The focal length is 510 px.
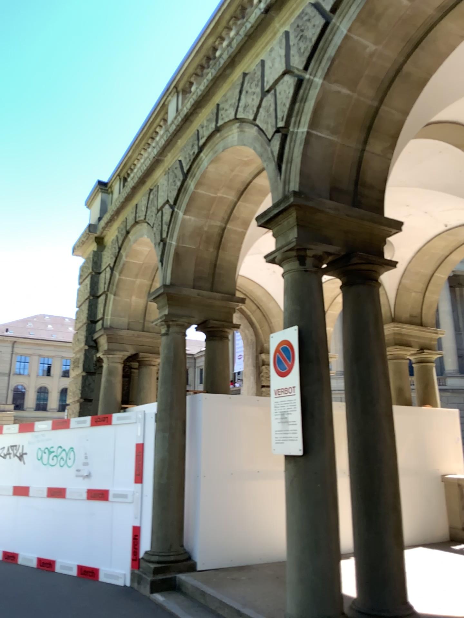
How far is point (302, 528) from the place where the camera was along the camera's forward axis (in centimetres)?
385

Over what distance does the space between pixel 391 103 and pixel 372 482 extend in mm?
3414

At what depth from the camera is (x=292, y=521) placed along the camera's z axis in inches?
154

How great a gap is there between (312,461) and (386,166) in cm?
288

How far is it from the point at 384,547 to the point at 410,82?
407cm

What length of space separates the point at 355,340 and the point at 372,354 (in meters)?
0.21

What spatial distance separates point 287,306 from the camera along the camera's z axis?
14.4 ft

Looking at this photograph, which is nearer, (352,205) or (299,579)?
(299,579)

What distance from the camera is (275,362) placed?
421 cm

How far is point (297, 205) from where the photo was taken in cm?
445

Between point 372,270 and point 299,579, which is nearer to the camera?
point 299,579

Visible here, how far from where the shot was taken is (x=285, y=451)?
4.00 meters

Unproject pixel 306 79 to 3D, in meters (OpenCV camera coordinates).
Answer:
(0.65, -2.01, 4.53)

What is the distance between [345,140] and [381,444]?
2732 millimetres

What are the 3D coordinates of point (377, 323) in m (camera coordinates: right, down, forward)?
(1.30, 0.15, 4.62)

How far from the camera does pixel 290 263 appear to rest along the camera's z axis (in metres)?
4.45

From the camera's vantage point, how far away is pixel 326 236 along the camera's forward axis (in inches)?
182

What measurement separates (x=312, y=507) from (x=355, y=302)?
1.84m

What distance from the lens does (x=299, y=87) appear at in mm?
4602

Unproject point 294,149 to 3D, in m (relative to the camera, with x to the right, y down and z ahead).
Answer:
(0.55, -1.41, 4.59)
